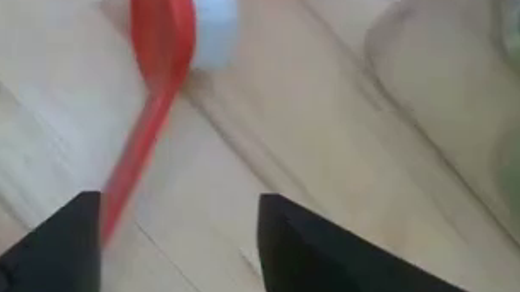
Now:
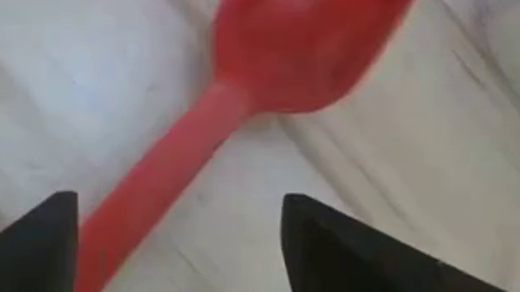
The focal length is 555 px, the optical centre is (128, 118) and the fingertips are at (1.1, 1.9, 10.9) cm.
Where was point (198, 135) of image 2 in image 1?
[150, 135]
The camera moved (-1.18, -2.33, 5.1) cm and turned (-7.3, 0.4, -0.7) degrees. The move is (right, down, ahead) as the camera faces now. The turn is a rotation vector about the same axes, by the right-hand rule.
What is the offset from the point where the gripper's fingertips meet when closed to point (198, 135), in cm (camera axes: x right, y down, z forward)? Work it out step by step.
Match in image 1: (150, 135)
Lens distortion: small
Corrected for the turn = (150, 135) rotated by (7.3, -0.4, 0.7) degrees = (146, 64)
Disparity in y = 64 - 135 = -71 px
Pixels from centre = 64 - 118 = -54 px
Depth = (focal length * move down - pixels from centre * move ahead) / disparity = (555 * (-2.33) - (-54) * 5.1) / (-71) = (-1293.15 - (-275.4)) / (-71) = -1017.75 / (-71) = 14.3 cm
Right of the camera = (x - centre x) * depth / focal length = (198 - 128) * 14.3 / 555 = 1.8 cm
Down from the camera = (y - centre y) * depth / focal length = (135 - 118) * 14.3 / 555 = 0.4 cm
From the fingertips = (right, down, depth) - fingertips = (1.8, 0.4, 14.3) - (1.1, 1.9, 10.9) = (0.7, -1.5, 3.4) cm
Between the fingers? no
